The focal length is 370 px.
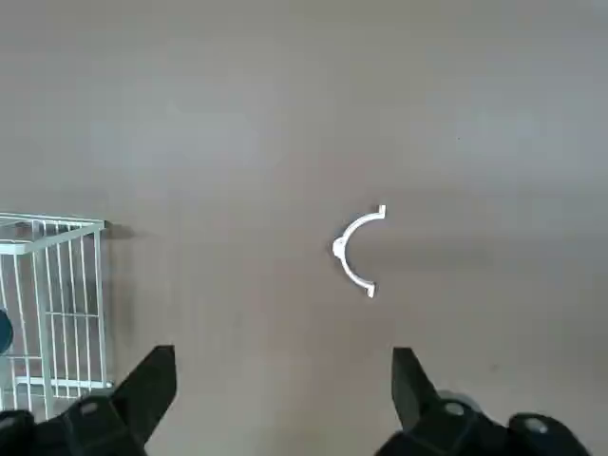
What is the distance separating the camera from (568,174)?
565 mm

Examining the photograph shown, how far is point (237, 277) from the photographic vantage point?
2.001ft

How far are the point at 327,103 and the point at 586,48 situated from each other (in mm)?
383

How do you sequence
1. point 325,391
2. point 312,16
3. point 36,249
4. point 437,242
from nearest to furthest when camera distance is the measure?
point 36,249
point 312,16
point 437,242
point 325,391

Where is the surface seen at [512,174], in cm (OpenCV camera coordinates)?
(32.0, -9.1, 56.7)

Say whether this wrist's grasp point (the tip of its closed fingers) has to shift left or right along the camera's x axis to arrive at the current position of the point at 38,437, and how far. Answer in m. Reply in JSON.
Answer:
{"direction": "left", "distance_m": 0.060}

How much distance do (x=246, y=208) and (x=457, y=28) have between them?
1.351ft

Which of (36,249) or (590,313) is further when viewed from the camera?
(590,313)

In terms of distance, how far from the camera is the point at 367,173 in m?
0.574

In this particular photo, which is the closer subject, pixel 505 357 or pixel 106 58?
pixel 106 58

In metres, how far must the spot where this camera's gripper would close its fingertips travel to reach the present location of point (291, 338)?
0.488

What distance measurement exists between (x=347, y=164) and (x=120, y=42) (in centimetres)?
38.7

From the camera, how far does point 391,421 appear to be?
64.8 cm

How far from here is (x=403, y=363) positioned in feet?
0.404

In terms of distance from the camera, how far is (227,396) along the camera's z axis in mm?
650

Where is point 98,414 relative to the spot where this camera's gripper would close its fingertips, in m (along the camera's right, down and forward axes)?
(-0.045, -0.004, -0.063)

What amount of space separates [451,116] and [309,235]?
28.3 cm

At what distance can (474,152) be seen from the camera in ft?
1.848

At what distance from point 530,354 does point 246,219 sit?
1.734 feet

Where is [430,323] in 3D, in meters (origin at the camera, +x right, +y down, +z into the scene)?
(0.209, 0.151, 0.615)

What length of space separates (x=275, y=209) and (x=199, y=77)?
0.756ft

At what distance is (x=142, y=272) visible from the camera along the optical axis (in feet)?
2.008

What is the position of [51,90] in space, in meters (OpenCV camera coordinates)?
(-0.390, -0.219, 0.562)

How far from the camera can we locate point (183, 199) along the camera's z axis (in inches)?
23.14

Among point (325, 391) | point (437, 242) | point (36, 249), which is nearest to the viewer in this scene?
point (36, 249)

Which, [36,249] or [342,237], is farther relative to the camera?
[342,237]

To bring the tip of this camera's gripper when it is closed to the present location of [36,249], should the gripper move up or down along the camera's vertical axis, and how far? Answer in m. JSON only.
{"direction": "up", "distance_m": 0.031}
